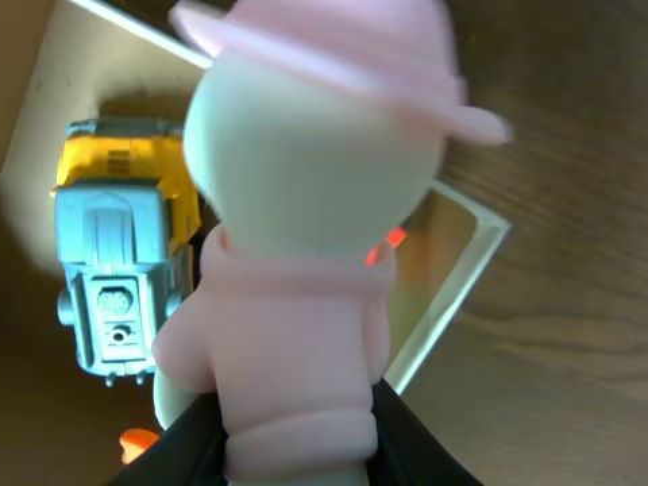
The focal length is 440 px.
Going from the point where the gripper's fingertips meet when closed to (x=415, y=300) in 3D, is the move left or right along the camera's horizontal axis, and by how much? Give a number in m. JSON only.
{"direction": "right", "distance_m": 0.040}

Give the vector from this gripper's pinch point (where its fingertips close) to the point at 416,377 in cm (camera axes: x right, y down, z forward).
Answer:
(6.6, 5.3, 19.4)

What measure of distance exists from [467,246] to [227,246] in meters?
0.09

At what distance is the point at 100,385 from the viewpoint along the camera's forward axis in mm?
247

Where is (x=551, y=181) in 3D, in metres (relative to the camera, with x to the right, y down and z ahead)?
(0.129, -0.035, 0.255)

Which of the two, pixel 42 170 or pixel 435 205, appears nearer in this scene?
pixel 435 205

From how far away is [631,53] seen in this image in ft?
0.78

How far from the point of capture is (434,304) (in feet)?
0.51

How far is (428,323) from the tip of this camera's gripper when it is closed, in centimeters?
7.4

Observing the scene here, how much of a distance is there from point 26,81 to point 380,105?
0.19 m

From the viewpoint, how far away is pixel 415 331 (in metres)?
0.16

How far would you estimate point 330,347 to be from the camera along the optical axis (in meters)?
0.08

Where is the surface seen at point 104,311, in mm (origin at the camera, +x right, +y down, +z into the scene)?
(-84, 26, 162)

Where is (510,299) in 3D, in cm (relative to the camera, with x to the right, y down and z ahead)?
(11.6, 3.5, 27.9)

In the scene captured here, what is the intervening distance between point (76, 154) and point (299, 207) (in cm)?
12.8

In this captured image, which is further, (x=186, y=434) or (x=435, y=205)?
(x=435, y=205)

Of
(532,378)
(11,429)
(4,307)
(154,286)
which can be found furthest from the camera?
(532,378)

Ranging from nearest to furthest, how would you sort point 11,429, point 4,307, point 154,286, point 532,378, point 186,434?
1. point 186,434
2. point 154,286
3. point 11,429
4. point 4,307
5. point 532,378

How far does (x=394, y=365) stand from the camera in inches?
6.30

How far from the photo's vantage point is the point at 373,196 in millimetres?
84

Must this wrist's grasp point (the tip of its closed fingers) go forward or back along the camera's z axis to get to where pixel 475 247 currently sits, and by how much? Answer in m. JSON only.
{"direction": "forward", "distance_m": 0.054}

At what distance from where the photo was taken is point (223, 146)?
3.14 inches

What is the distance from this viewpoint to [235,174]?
0.08 m

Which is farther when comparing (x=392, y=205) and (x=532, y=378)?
(x=532, y=378)

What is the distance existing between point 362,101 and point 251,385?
0.05m

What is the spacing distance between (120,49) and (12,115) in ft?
0.19

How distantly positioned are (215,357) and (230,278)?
0.046 feet
